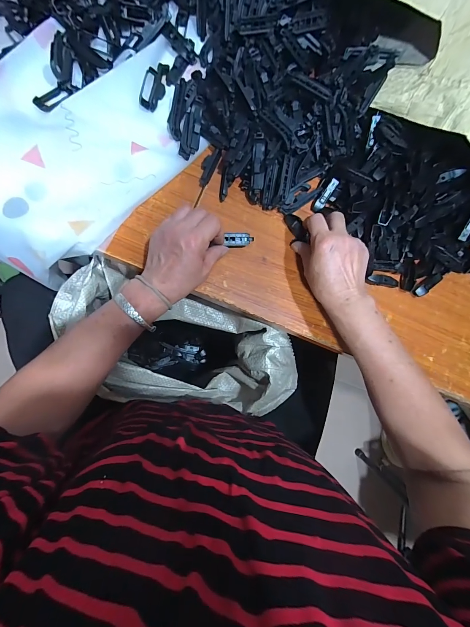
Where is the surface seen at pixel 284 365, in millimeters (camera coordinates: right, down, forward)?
(79, 84, 456)

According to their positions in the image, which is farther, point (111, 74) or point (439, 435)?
point (111, 74)

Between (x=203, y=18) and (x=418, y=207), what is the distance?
0.43 metres

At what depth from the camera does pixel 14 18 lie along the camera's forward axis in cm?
40.1

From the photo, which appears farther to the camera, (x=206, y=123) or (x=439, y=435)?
(x=206, y=123)

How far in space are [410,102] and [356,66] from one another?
0.10 metres

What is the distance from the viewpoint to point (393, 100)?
393 mm

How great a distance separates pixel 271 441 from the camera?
311mm

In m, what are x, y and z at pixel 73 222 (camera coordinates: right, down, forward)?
(-0.215, -0.121, 0.375)

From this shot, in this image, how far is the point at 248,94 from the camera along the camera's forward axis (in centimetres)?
39.2

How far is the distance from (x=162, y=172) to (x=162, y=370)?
0.42 meters

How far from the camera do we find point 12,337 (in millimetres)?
487

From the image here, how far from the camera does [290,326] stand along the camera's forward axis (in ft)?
1.37

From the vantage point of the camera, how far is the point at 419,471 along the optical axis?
30.7 cm

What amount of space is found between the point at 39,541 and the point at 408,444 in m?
0.34

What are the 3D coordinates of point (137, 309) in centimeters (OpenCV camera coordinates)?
(-11.4, -0.5, 33.1)

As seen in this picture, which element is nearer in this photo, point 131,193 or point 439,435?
point 439,435

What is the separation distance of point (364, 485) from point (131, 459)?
1.02 m

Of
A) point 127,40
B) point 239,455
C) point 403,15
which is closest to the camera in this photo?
point 239,455

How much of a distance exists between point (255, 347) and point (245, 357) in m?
0.03

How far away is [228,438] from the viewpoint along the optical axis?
0.990 feet

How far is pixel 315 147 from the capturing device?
423 mm

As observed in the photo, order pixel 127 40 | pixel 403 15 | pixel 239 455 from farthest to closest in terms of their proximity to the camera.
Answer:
pixel 127 40, pixel 403 15, pixel 239 455
